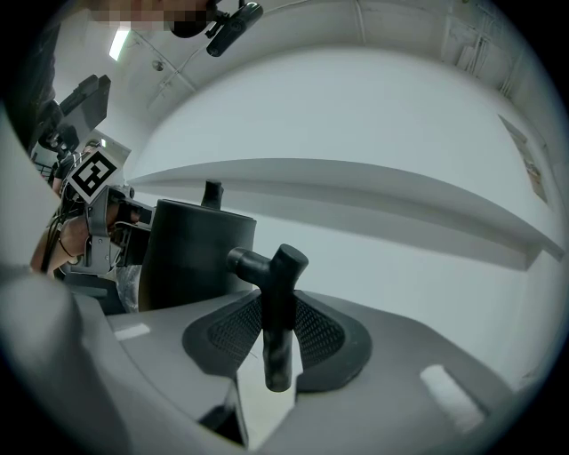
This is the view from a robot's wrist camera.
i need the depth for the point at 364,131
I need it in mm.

Roughly 322 mm from the viewpoint.

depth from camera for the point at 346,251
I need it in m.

Approximately 0.42 m.

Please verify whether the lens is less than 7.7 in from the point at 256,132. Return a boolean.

False

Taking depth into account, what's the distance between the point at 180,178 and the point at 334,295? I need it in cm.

Around 120 cm.

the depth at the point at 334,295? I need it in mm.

Around 399 mm.

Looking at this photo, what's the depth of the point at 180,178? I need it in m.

I'd estimate 0.85 m.

